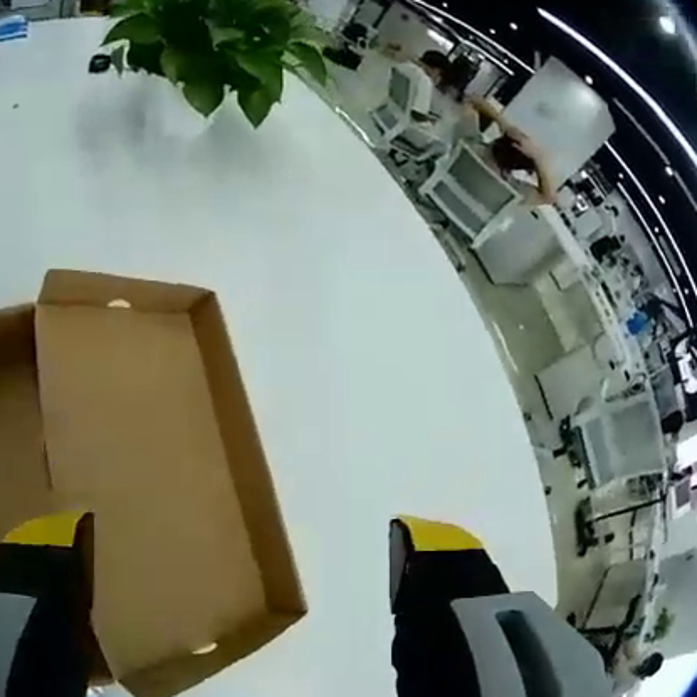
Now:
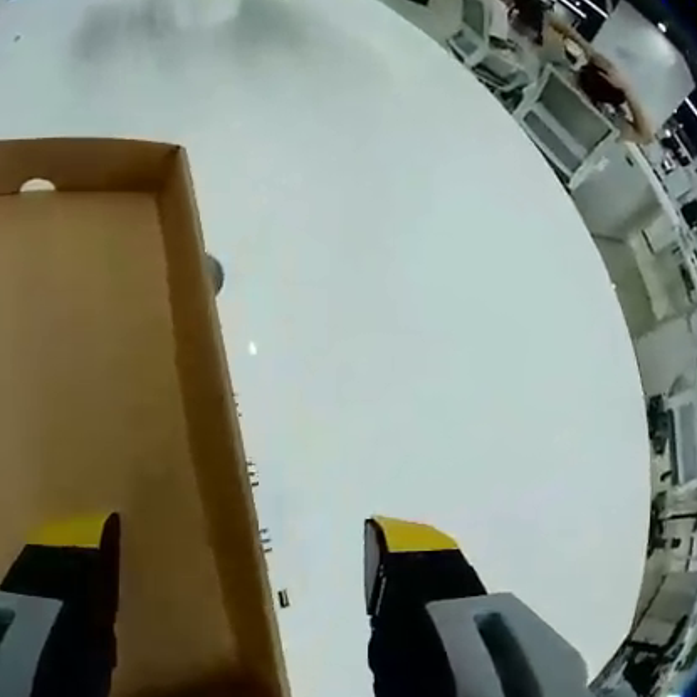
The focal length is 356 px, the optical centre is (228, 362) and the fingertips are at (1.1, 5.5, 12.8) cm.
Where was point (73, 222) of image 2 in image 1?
[141, 331]
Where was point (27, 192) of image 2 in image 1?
[112, 307]
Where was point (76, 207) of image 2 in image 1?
[142, 320]
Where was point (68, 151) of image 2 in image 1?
[145, 281]
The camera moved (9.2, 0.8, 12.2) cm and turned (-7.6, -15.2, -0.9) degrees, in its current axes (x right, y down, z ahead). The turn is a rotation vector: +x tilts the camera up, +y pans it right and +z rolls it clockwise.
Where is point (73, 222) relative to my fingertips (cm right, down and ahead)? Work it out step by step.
In image 1: (141, 331)
Lens distortion: too large to triangulate
Estimated depth ≈ 17.2 cm
Right of the camera ≈ -8.6 cm
Down from the camera ≈ -7.7 cm
Offset = (right, down, depth) - fingertips = (-8.6, -7.7, 17.2) - (1.1, 5.5, 12.8) = (-9.7, -13.2, 4.4) cm
Is that point where the fingertips would close? no
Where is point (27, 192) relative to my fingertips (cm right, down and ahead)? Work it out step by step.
In image 1: (112, 307)
Lens distortion: too large to triangulate
Estimated depth ≈ 16.4 cm
Right of the camera ≈ -11.6 cm
Down from the camera ≈ -9.9 cm
Offset = (right, down, depth) - fingertips = (-11.6, -9.9, 16.4) - (1.1, 5.5, 12.8) = (-12.7, -15.4, 3.6) cm
Is that point where the fingertips would close? no
